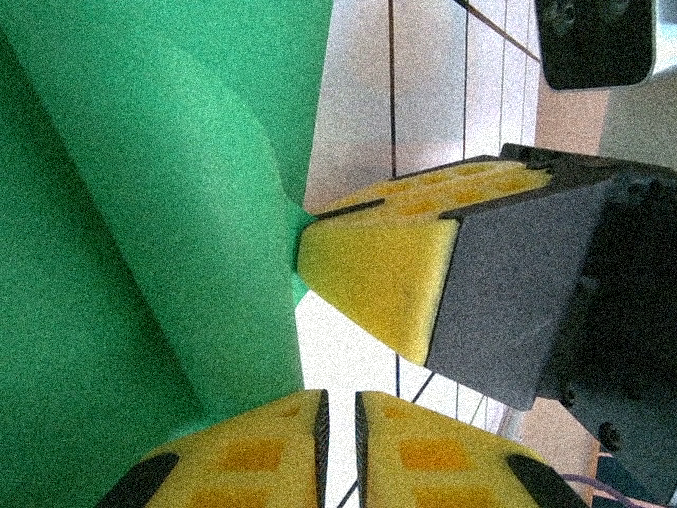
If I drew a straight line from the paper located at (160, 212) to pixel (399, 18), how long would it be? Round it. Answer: ~14 cm
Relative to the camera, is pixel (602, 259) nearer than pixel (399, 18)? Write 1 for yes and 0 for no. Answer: 1
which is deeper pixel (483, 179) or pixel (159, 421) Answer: pixel (483, 179)
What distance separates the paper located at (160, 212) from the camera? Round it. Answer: ~6 cm
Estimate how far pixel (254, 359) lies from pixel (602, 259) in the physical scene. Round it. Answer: ~9 cm
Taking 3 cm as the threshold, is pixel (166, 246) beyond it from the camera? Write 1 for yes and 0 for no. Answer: 1
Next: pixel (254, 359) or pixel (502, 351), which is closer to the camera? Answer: pixel (254, 359)
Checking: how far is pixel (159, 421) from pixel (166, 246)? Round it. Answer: ~4 cm
